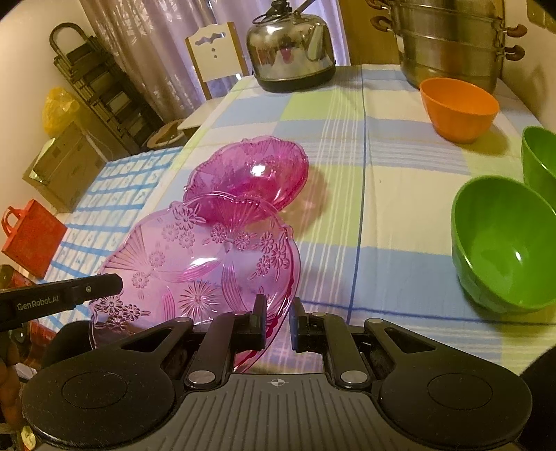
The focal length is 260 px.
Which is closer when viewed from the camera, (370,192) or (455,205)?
(455,205)

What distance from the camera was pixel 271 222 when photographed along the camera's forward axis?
175mm

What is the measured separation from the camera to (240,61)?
52.87 inches

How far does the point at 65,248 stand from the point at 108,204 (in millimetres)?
340

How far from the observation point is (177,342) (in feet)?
0.237

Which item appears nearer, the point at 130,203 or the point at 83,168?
the point at 130,203

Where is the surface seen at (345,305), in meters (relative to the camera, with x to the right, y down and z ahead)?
(0.072, 0.068, 0.252)

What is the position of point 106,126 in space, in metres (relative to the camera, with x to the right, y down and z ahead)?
(-1.324, -0.883, 1.592)

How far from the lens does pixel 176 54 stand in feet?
4.698

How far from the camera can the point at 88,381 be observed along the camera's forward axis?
0.045 meters

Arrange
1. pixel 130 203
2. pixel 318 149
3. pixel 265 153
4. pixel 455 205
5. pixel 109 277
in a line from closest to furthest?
pixel 109 277 → pixel 455 205 → pixel 265 153 → pixel 318 149 → pixel 130 203

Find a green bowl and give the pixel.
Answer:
(504,243)

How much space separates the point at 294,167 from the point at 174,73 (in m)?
1.874

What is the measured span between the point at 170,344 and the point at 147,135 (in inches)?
94.25

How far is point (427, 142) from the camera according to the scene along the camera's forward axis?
356mm

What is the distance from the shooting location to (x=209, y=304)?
187mm

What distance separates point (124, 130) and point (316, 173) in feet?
6.774

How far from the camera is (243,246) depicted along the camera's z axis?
189 millimetres
